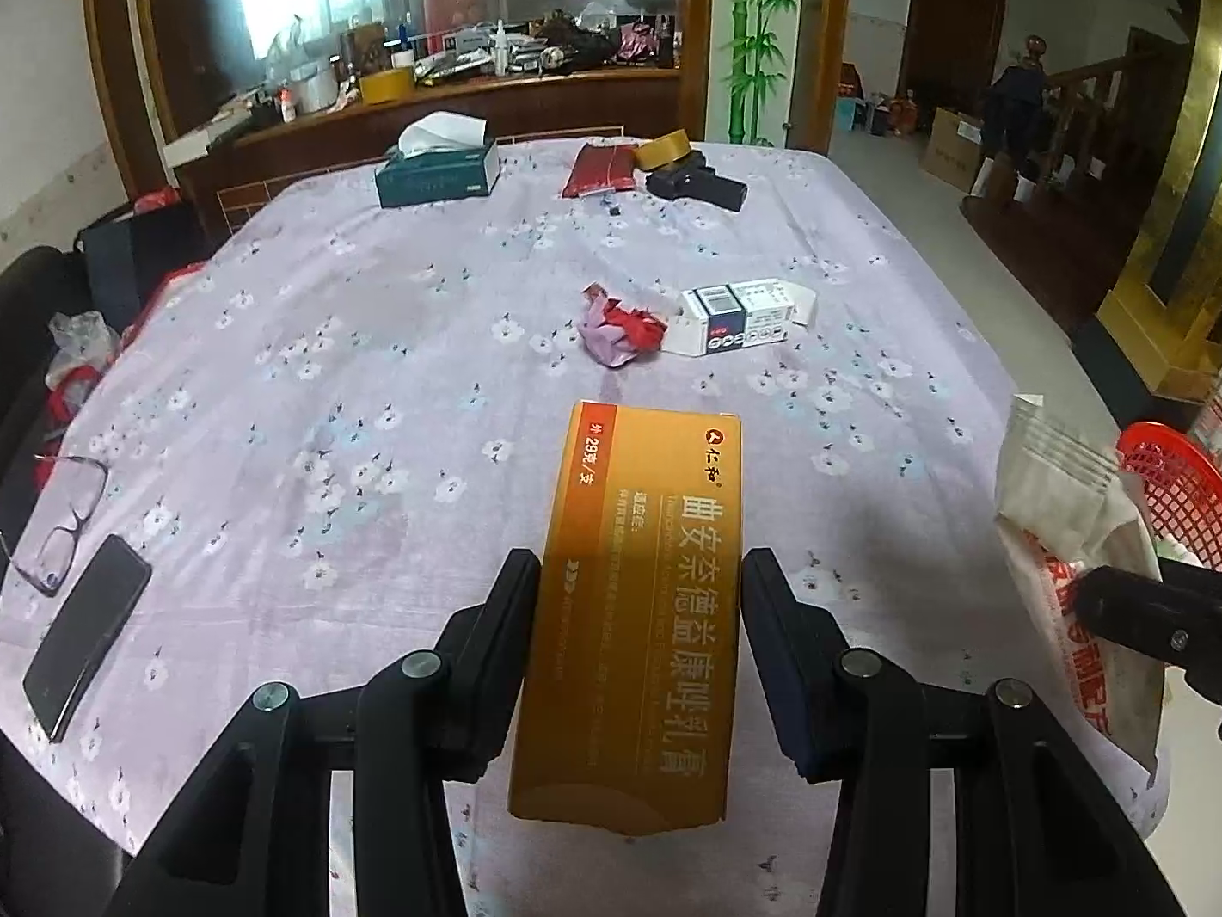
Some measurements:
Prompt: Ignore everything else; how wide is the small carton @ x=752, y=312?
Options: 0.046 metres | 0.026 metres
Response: 0.046 metres

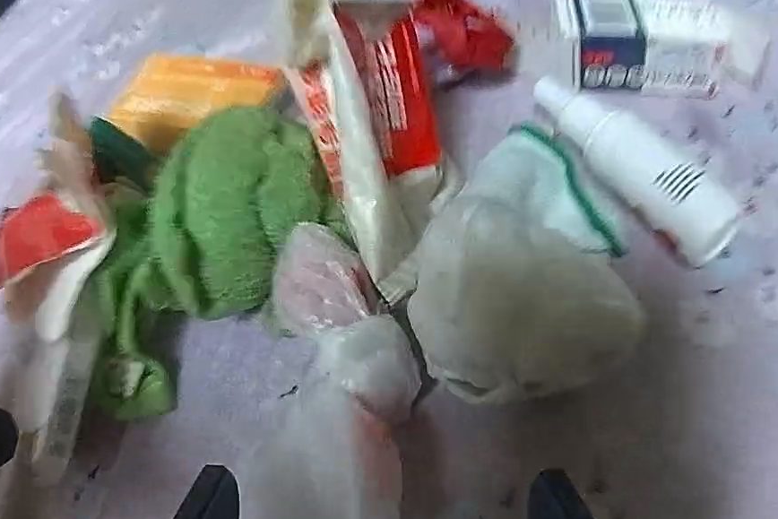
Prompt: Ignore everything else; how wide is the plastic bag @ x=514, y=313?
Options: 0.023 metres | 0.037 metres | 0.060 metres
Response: 0.060 metres

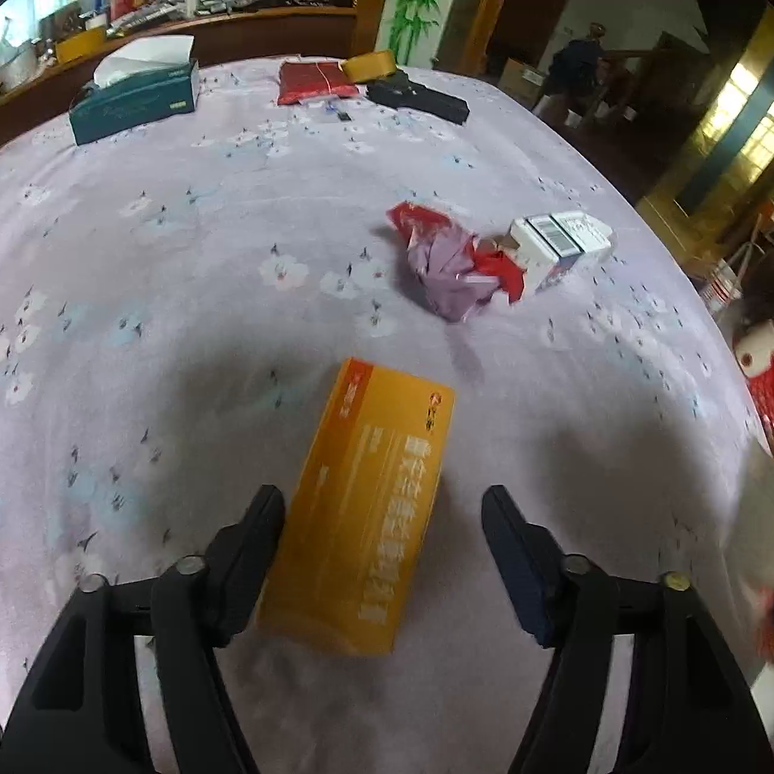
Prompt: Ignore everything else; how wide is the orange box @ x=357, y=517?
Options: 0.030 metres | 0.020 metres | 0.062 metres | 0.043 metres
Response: 0.043 metres

